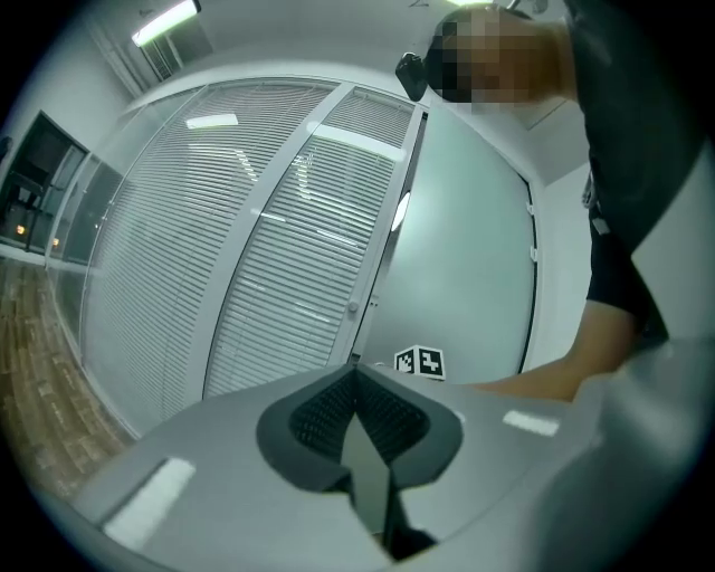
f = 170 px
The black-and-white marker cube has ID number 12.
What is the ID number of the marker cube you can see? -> ID number 12
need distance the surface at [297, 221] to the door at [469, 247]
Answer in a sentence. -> That's roughly 64.8 cm.
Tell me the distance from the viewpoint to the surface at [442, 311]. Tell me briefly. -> Depth: 55.3 cm.
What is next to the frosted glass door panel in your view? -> A glass partition with horizontal blinds is next to it.
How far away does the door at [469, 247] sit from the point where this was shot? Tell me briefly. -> Depth: 59.0 cm.
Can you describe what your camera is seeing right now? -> A fisheye view shows a dark gripper over a smooth grey surface, with a person in dark clothing on the right and glass partitions with blinds behind.
